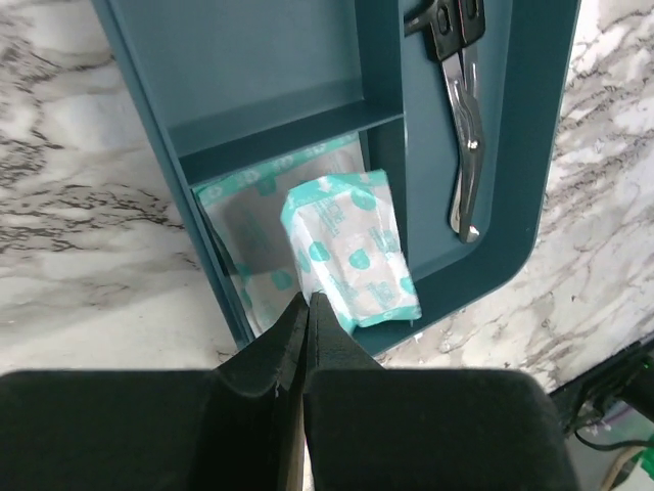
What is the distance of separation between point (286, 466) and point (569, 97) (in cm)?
22.8

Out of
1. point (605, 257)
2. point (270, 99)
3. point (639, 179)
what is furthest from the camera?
point (605, 257)

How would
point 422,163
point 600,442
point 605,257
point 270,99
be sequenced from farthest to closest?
point 600,442 → point 605,257 → point 422,163 → point 270,99

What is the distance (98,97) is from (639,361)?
24.28 inches

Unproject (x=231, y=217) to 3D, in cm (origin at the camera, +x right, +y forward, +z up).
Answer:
(-3.6, 14.5, 1.2)

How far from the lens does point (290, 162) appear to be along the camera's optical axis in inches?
5.82

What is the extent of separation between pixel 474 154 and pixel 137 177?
144mm

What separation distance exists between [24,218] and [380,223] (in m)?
0.113

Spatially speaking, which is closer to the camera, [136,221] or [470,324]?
[136,221]

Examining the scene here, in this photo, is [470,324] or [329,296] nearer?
[329,296]

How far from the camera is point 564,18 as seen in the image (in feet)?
0.487

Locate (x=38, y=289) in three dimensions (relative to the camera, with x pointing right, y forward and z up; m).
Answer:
(-0.096, 0.130, -0.013)

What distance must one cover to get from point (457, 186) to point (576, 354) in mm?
312

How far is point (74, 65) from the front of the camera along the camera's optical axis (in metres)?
0.107

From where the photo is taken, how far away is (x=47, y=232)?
0.405ft

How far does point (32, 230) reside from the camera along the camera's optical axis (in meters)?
0.121

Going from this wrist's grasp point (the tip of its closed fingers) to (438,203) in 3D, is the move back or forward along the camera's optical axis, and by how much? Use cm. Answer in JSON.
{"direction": "forward", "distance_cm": 4.9}

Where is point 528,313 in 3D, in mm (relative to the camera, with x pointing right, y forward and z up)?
(153, 308, -49)

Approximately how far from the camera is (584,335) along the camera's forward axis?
1.269ft

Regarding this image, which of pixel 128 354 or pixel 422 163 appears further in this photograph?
pixel 422 163

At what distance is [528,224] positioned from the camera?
0.664 feet

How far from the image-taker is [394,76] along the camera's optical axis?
5.11 inches

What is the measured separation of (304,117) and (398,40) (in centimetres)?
4.0

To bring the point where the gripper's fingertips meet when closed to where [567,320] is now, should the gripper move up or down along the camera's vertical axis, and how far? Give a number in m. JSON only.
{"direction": "down", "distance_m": 0.043}

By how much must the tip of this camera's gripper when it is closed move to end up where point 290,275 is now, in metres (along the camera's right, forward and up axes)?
(-0.010, 0.022, 0.008)

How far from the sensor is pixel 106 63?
11.1 centimetres

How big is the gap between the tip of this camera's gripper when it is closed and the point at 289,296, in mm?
29
